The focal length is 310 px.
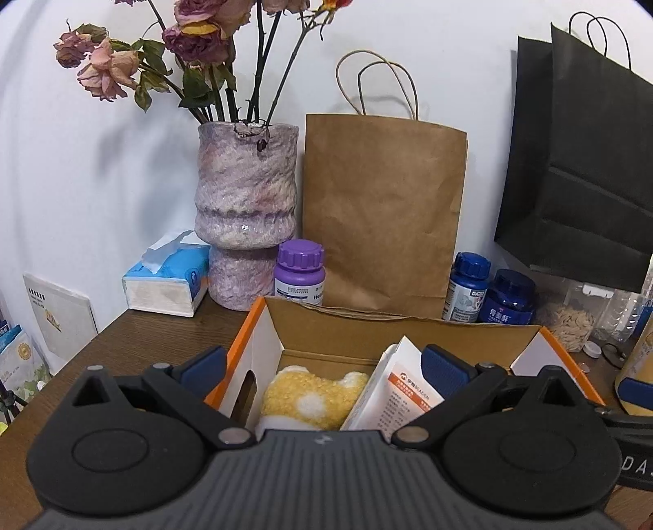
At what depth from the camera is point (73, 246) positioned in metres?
0.565

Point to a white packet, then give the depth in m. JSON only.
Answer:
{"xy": [408, 391], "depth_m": 0.211}

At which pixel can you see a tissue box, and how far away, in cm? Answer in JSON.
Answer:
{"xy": [167, 281], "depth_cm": 35.0}

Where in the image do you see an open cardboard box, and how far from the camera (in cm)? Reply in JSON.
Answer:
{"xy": [367, 326], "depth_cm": 31.0}

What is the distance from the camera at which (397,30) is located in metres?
0.322

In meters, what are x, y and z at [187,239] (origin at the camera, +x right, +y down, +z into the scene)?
(-0.203, -0.048, 0.415)

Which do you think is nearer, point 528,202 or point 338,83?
point 528,202

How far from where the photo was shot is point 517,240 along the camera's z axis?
0.345 m

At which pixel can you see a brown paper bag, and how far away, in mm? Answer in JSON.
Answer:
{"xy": [384, 212], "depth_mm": 360}

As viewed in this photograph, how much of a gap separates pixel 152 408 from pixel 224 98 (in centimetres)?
34.6

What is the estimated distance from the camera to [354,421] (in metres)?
0.173

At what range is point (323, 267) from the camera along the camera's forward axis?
1.225 feet

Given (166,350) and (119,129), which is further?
(119,129)

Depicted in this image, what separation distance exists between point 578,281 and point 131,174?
75.6 cm

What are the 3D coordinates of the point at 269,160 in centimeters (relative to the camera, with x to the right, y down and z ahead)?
(-6.1, -12.5, 32.2)

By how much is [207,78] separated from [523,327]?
1.495 ft

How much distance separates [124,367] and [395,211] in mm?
362

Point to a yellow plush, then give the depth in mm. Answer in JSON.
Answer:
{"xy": [310, 391], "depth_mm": 211}

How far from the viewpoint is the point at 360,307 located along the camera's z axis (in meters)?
0.405

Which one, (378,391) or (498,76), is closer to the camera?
(378,391)

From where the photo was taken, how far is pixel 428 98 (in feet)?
1.181

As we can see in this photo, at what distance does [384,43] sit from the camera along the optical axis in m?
0.334
